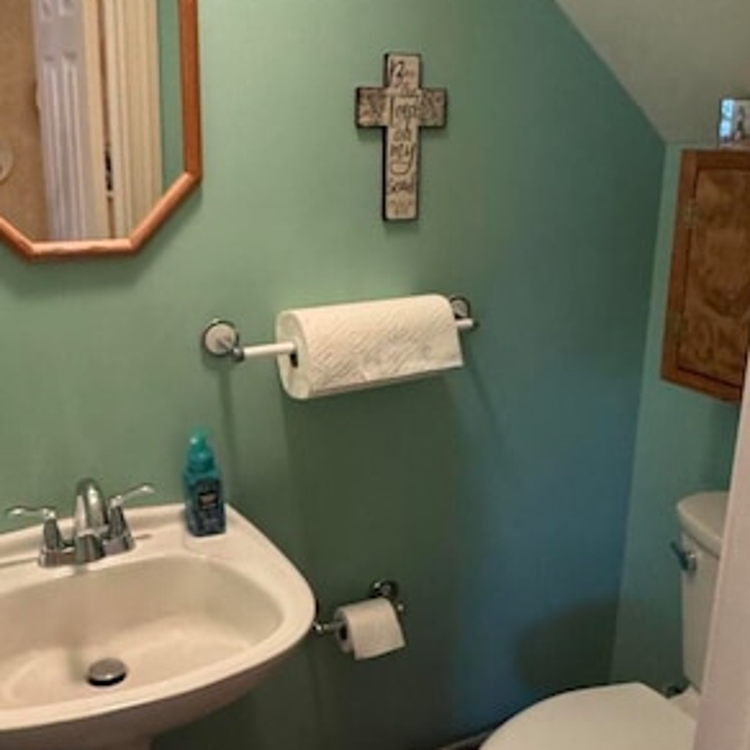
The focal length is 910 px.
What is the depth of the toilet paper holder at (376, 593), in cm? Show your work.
Opposite edges: (313, 622), (404, 621)
Physical span ≈ 17.8 cm
Apparent span = √((404 − 313)² + (622 − 621)²) = 91 px
Depth = focal length × physical span ÷ apparent span = 910 × 17.8 ÷ 91 = 178.0 cm
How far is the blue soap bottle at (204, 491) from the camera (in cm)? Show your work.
Opposite edges: (201, 433), (205, 537)
Physical span ≈ 17.1 cm
Apparent span = √((205 − 201)² + (537 − 433)²) = 104 px
Depth = focal length × physical span ÷ apparent span = 910 × 17.1 ÷ 104 = 149.6 cm
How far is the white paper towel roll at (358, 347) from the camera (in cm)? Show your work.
Opposite edges: (279, 360), (461, 337)
Physical span ≈ 30.8 cm
Apparent span = √((461 − 279)² + (360 − 337)²) = 183 px
Depth = focal length × physical span ÷ apparent span = 910 × 30.8 ÷ 183 = 153.2 cm
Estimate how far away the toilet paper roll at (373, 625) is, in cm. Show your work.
Opposite edges: (336, 640), (401, 620)
Physical span ≈ 12.7 cm
Apparent span = √((401 − 336)² + (640 − 620)²) = 68 px
Depth = focal length × physical span ÷ apparent span = 910 × 12.7 ÷ 68 = 170.0 cm
